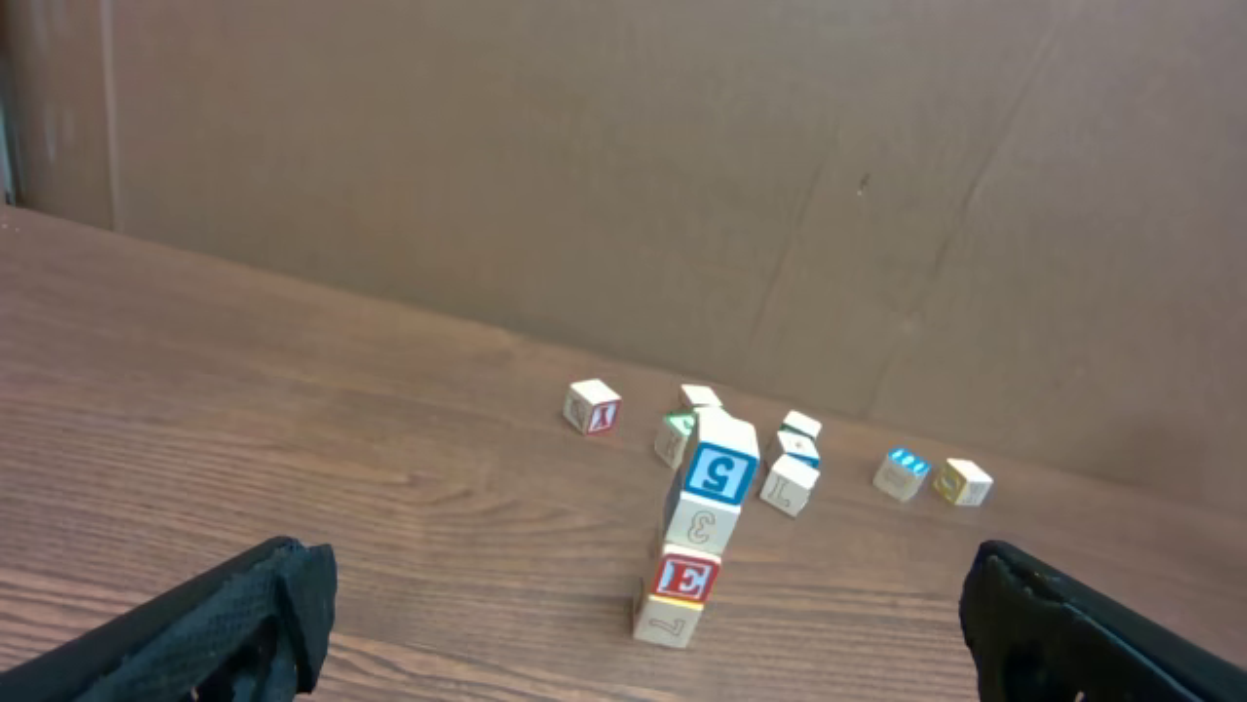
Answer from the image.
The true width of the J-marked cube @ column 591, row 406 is four centimetres.
